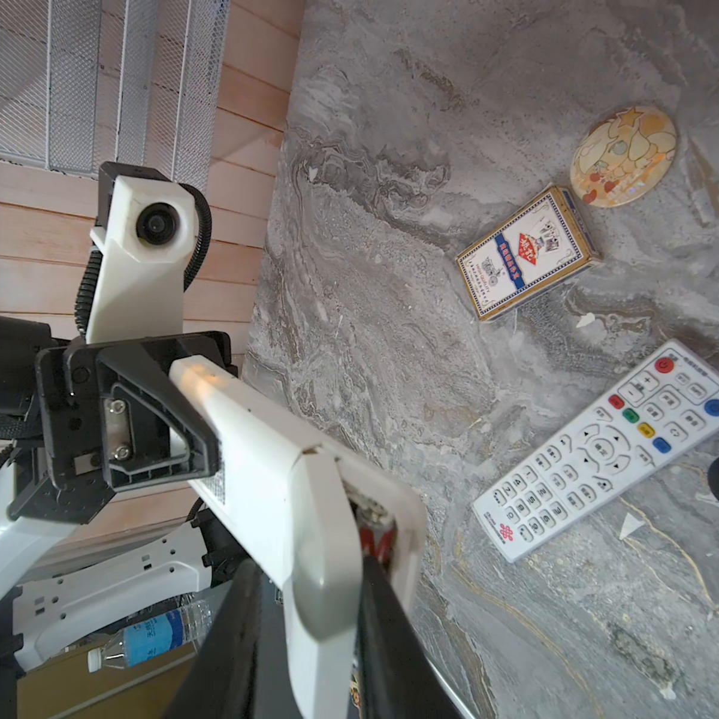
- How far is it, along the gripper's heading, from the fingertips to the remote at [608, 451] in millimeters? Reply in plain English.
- The remote at [608, 451] lies ahead of the gripper tips, along the gripper axis, by 141mm.
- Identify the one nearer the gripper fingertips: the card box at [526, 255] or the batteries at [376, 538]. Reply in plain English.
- Of the card box at [526, 255] and the batteries at [376, 538], the one with less distance to the fingertips is the batteries.
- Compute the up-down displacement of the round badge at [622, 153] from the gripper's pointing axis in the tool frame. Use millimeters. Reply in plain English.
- The TCP, moving up or down in the tool frame to center on the round badge at [622, 153], needs to go 79mm up.
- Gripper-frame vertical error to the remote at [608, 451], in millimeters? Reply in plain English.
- The gripper's vertical error to the remote at [608, 451], expressed in its own frame, is 82mm down.
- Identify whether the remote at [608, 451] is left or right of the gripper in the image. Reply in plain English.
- To reach the remote at [608, 451], the hand has to go right.
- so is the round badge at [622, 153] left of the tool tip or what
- No.
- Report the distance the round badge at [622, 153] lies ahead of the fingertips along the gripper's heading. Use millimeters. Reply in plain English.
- Counting only the direction the gripper points, the round badge at [622, 153] is ahead of the jaw tips by 227mm.
